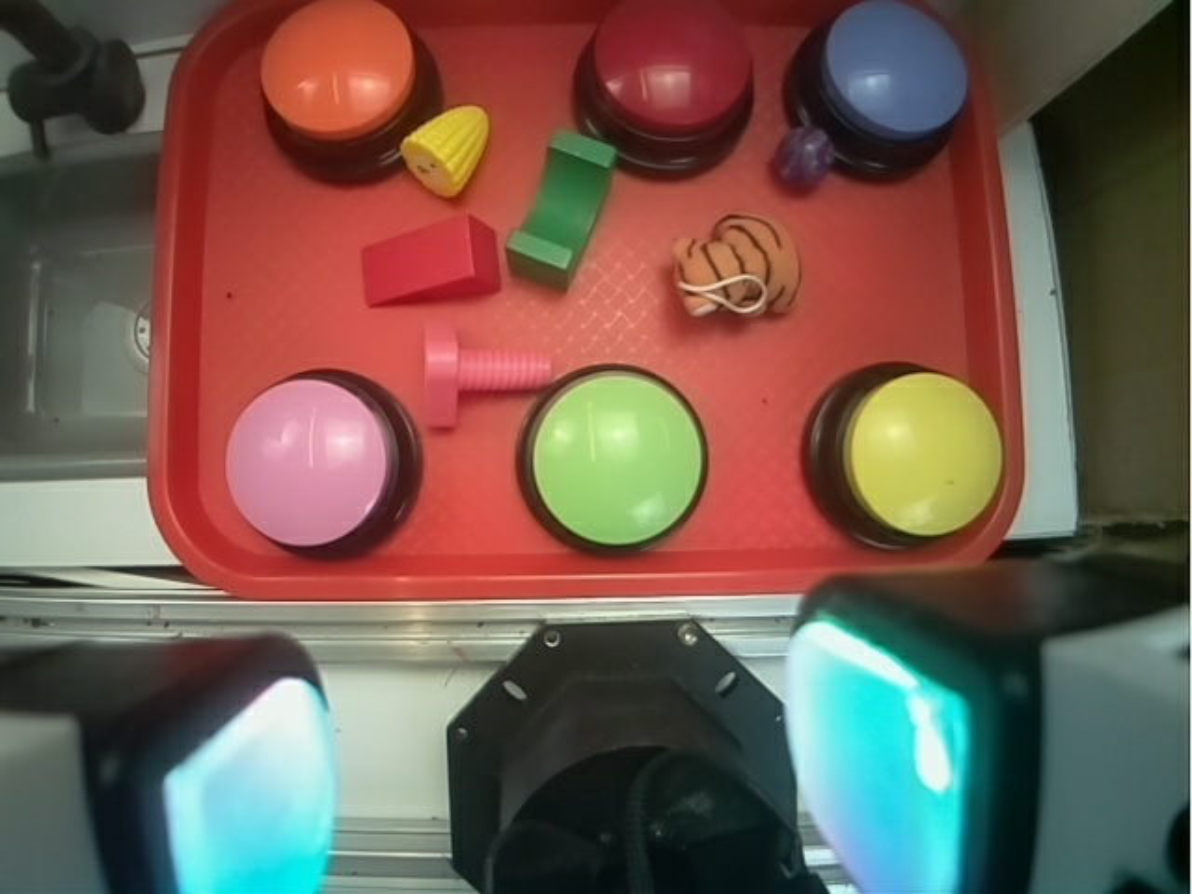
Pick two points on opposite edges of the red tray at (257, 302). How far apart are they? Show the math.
Real span ≈ 40.9 cm
Opposite edges: (155, 299), (1012, 299)
Apparent span = 1012 - 155 = 857 px
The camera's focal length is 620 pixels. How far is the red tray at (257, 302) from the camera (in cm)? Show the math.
Depth = focal length · real span / apparent span = 620 · 40.9 / 857 = 29.6 cm
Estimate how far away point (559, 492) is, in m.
0.26
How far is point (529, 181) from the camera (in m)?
0.29
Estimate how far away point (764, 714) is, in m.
0.26
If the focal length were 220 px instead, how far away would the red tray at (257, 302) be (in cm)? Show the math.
Depth = focal length · real span / apparent span = 220 · 40.9 / 857 = 10.5 cm
